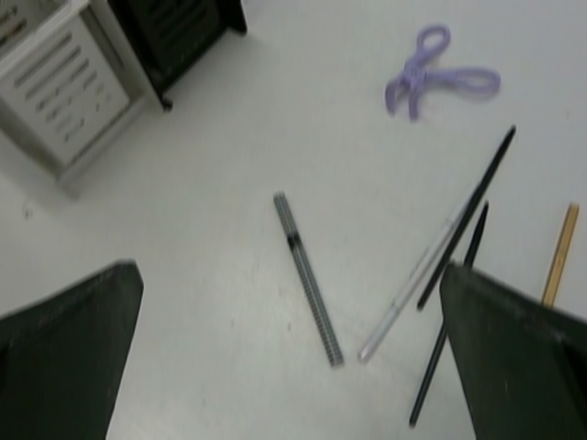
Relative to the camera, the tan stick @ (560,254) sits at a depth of 34.0 cm.
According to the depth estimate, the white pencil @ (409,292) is 34.3 cm from the camera.
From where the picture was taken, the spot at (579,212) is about 35.6 cm away.
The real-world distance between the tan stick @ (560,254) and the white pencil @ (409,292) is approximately 10.4 cm.
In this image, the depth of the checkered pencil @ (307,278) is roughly 34.9 cm.
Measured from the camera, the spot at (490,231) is 35.7 cm away.
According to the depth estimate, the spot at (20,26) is 37.4 cm from the camera.
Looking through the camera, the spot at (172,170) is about 40.6 cm away.
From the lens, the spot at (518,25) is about 42.8 cm away.
